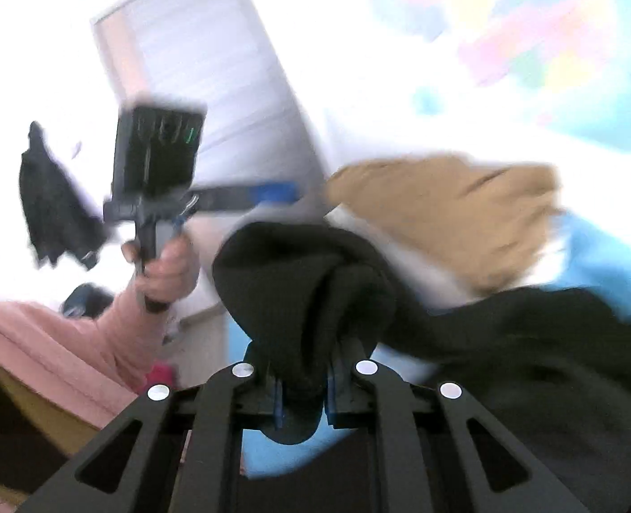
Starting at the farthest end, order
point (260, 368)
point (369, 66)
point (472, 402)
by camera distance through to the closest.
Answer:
point (369, 66) > point (260, 368) > point (472, 402)

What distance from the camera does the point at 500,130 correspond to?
34.0 centimetres

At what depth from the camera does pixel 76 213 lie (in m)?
1.071

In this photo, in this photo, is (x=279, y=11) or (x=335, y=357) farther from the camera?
(x=279, y=11)

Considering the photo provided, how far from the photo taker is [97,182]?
113.3 cm

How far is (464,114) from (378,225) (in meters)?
0.272

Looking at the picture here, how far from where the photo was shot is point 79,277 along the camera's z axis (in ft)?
4.043

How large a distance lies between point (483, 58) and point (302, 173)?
121.8 cm

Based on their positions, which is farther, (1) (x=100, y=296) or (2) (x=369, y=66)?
(1) (x=100, y=296)

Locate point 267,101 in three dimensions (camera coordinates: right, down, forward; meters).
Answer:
(-0.236, -0.784, 1.229)

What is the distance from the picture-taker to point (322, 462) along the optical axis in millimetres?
198

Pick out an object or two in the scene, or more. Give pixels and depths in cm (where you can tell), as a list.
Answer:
- black garment (301, 289)
- blue sheet (606, 253)
- pink sleeve (77, 352)
- dark cloth (54, 208)
- white door (211, 69): 107.3 cm

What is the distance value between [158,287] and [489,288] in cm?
35.5

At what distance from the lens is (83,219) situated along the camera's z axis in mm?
1112

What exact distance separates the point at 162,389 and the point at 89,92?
168.8 cm

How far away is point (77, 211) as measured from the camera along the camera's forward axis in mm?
1083

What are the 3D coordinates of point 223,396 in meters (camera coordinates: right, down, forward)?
(-0.024, 0.038, 0.064)

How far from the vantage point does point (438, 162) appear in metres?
0.388
